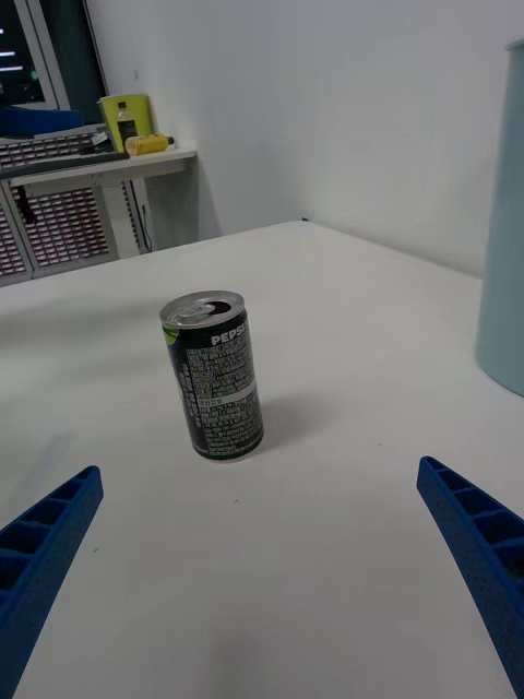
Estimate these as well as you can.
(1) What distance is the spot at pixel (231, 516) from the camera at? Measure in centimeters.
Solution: It's about 24.9cm away.
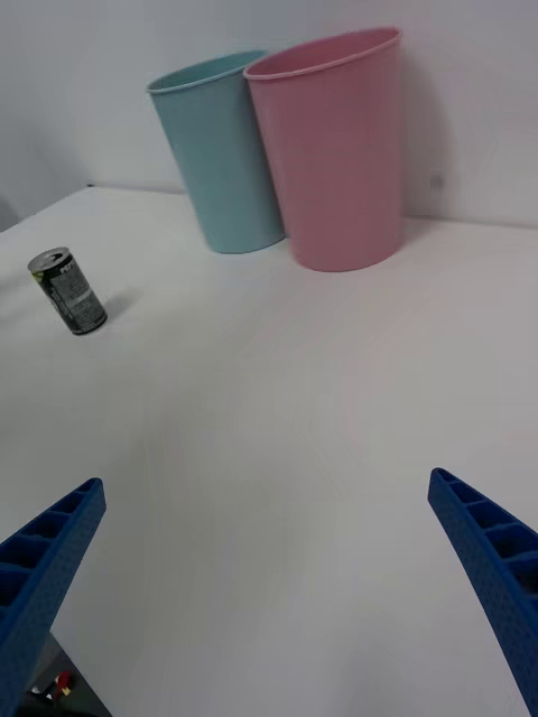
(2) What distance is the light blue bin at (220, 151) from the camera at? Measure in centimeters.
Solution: It's about 54.6cm away.
